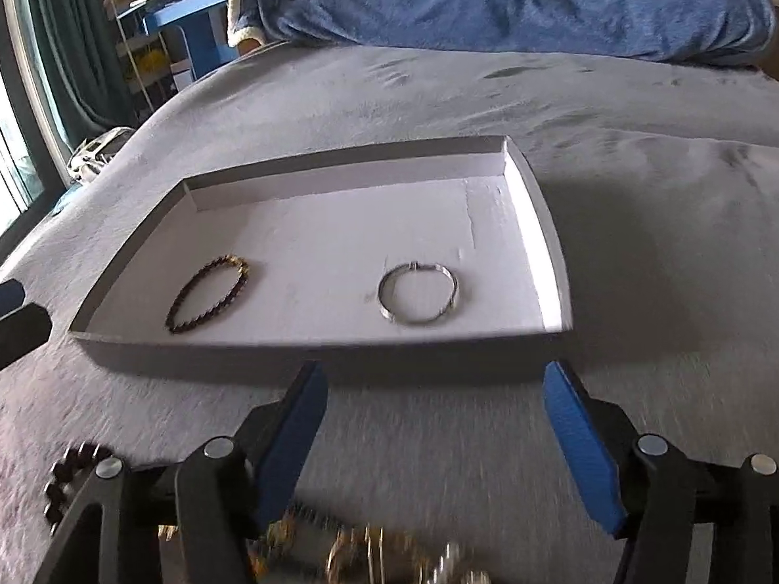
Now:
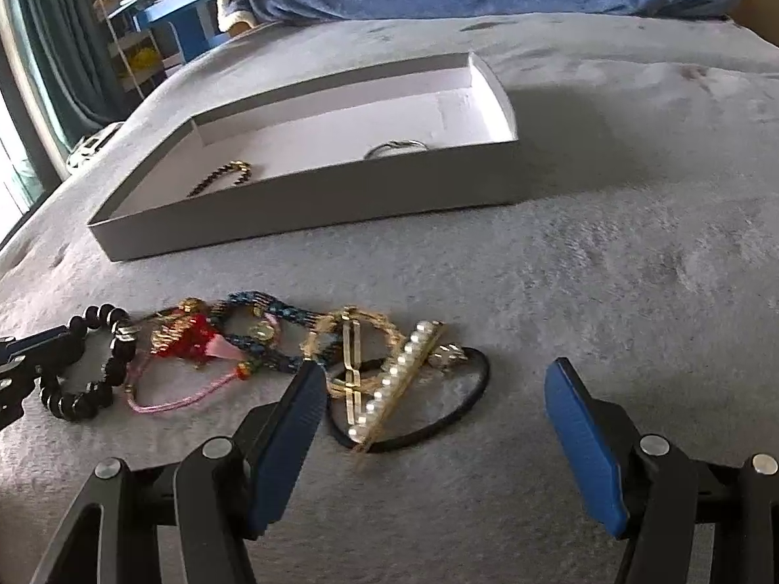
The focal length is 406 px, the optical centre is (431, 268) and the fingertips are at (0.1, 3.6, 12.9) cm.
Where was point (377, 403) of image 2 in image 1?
out of view
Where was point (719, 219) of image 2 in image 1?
[763, 394]
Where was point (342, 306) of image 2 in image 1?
[362, 515]
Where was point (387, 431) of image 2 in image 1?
out of view
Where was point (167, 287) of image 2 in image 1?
[160, 428]
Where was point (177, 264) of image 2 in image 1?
[170, 399]
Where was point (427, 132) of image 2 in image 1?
[454, 249]
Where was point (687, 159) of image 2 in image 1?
[740, 308]
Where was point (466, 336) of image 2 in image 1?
[494, 565]
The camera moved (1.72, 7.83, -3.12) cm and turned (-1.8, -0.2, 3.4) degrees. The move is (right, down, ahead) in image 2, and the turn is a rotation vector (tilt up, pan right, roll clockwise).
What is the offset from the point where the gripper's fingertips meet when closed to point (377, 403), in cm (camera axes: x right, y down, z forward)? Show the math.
Match in image 1: out of view, so can't triangulate
Depth by eye ≈ 13.1 cm
Right of the camera ≈ -1.8 cm
Down from the camera ≈ 4.6 cm
Offset = (right, down, depth) - fingertips = (-1.8, 4.6, 13.1) - (0.1, 3.6, 12.9) = (-1.9, 1.0, 0.2) cm
Is that point where the fingertips would close? yes
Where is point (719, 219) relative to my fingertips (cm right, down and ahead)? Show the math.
Match in image 1: (763, 394)
Lens distortion: too large to triangulate
Depth by eye ≈ 18.1 cm
Right of the camera ≈ 15.9 cm
Down from the camera ≈ -2.7 cm
Offset = (right, down, depth) - fingertips = (15.9, -2.7, 18.1) - (0.1, 3.6, 12.9) = (15.8, -6.3, 5.2) cm
Is that point where the fingertips would close? no
